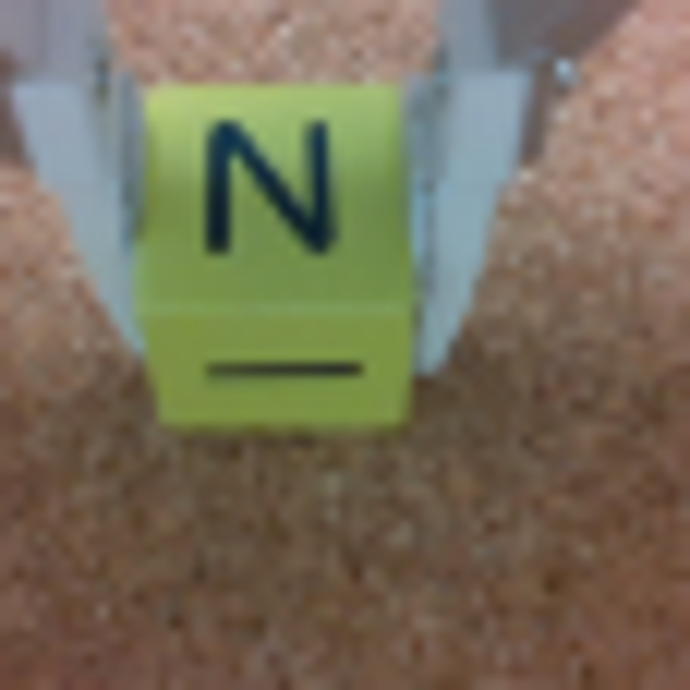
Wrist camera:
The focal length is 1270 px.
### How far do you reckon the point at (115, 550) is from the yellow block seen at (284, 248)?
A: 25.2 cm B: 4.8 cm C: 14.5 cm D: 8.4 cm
B

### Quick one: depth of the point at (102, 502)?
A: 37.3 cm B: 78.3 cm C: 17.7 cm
C

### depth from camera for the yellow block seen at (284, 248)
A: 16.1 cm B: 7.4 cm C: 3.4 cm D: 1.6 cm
A

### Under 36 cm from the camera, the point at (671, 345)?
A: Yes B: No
A

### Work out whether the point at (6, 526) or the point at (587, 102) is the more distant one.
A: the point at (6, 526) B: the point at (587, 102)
B

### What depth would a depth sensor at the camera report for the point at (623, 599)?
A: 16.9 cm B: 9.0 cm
A

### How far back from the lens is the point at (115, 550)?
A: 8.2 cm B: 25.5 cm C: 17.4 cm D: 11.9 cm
C

